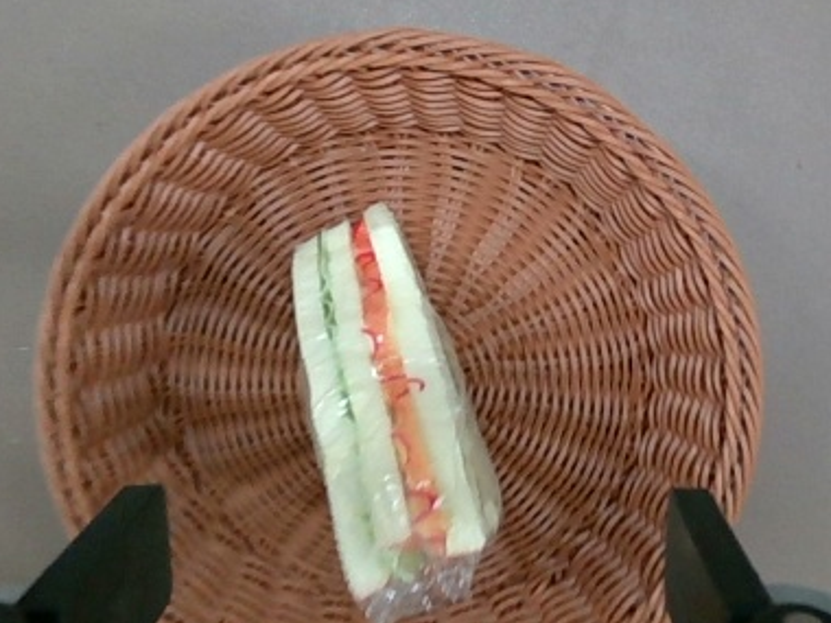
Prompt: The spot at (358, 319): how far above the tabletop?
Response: 6.9 cm

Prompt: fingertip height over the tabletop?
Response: 23.2 cm

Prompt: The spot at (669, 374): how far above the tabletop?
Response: 2.6 cm

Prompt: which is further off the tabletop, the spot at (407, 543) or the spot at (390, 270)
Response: the spot at (407, 543)

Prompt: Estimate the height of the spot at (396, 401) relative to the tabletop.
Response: 9.5 cm

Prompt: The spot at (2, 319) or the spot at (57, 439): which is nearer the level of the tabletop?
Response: the spot at (2, 319)

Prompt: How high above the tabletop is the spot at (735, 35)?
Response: 0.0 cm

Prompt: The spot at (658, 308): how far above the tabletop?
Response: 2.1 cm

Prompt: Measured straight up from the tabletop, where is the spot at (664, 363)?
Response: 2.1 cm

